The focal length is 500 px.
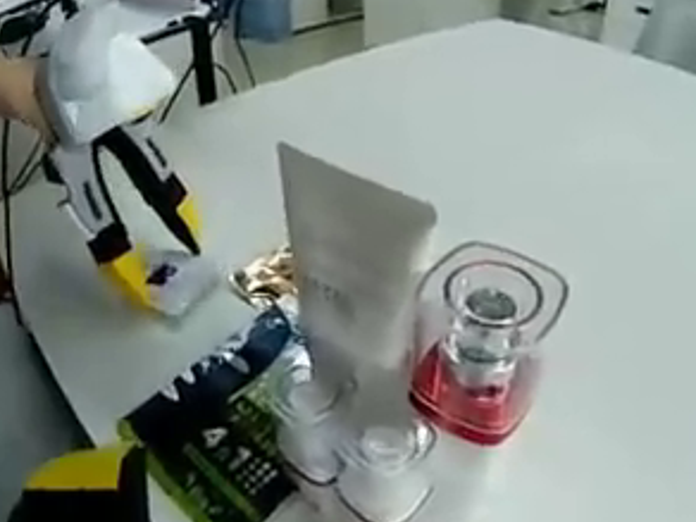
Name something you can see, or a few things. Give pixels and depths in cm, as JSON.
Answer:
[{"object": "white tube", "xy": [351, 277], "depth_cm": 15.6}]

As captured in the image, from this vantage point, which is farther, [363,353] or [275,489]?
[275,489]

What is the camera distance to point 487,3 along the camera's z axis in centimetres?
253.3

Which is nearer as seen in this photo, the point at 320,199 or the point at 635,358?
the point at 320,199

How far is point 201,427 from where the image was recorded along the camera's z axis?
0.283 metres

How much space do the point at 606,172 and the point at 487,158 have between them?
0.454 ft

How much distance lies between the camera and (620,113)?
637 millimetres

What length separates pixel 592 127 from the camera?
59.4cm

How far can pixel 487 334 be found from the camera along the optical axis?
0.134 m

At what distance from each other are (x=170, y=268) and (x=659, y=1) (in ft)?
4.237

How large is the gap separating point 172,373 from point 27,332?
15.3cm

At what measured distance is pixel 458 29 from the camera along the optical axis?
0.987 m

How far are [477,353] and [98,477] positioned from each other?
10.4 centimetres

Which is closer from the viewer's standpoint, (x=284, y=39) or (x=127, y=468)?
(x=127, y=468)

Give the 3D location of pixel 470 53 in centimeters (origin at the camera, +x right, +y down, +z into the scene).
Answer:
(21.6, -38.0, 84.4)

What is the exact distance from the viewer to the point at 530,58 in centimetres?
84.0

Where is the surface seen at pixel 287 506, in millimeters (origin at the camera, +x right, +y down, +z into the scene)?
(-37, 130, 245)

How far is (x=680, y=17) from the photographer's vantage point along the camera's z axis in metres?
0.933
